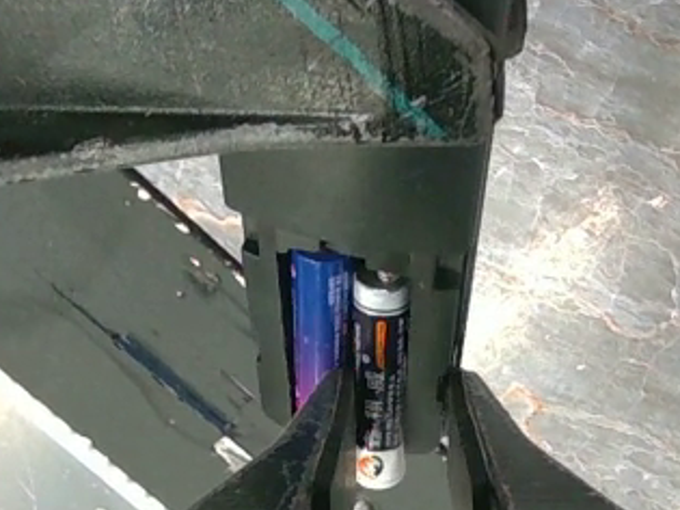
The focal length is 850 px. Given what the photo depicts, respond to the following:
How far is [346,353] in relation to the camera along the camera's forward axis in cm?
13.8

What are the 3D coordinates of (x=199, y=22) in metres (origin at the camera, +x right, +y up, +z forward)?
(-0.016, 0.026, 0.097)

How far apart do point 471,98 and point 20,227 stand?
28.5cm

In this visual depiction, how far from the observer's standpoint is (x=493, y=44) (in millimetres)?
94

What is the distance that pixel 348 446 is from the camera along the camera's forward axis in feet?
0.443

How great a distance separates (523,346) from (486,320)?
1.6cm

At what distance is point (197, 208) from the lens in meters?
0.318

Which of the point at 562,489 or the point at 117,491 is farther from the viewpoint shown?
the point at 117,491

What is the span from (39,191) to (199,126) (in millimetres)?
249

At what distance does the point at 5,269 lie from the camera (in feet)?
1.153

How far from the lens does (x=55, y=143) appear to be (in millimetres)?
106

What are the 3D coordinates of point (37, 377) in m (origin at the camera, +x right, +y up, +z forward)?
(-0.127, -0.052, 0.368)

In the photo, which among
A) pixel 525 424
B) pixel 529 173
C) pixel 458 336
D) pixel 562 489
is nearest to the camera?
pixel 562 489

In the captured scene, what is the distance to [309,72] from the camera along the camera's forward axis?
97mm

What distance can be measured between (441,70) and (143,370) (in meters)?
0.282

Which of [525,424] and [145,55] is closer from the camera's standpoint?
[145,55]

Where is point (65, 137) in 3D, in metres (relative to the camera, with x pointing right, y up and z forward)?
(-0.033, 0.014, 0.107)

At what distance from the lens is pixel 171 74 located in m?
0.102

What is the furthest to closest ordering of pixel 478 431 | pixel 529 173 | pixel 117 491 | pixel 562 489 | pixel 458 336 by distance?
pixel 117 491 → pixel 529 173 → pixel 458 336 → pixel 478 431 → pixel 562 489

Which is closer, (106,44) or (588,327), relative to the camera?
(106,44)

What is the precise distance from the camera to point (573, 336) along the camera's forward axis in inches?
11.49

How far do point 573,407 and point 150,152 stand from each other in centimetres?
23.6

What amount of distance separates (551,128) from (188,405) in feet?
0.604
